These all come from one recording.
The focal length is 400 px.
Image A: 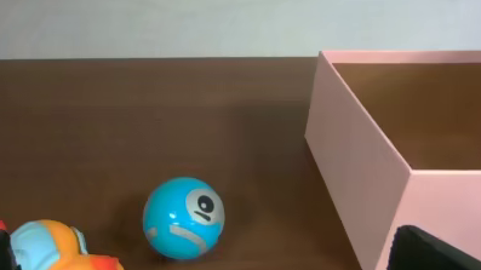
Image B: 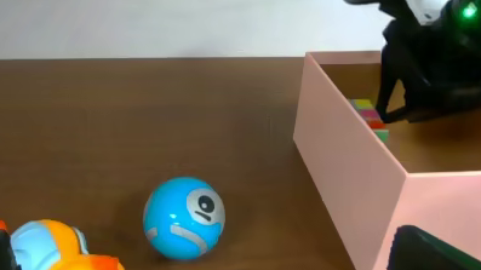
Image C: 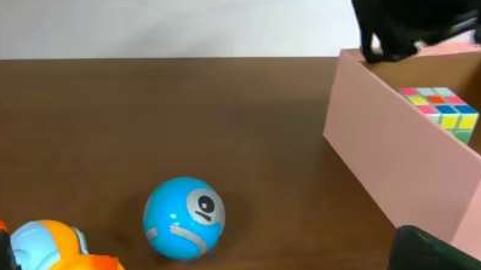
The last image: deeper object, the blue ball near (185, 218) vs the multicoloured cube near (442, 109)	the multicoloured cube
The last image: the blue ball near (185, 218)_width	56 mm
